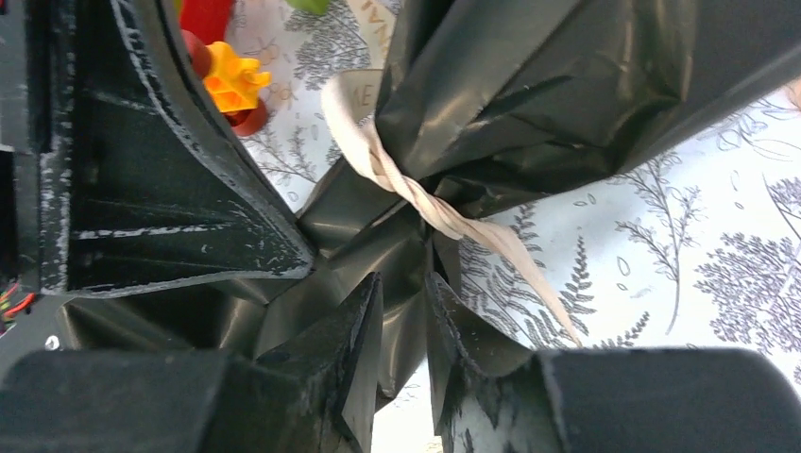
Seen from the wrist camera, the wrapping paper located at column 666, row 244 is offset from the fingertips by 5 inches to the right.
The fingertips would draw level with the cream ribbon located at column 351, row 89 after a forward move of 2 inches.
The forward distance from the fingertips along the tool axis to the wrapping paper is 1 inch.
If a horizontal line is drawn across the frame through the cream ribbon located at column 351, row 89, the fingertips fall below it.
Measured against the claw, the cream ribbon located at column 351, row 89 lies left.
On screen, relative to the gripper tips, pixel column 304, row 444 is lower.
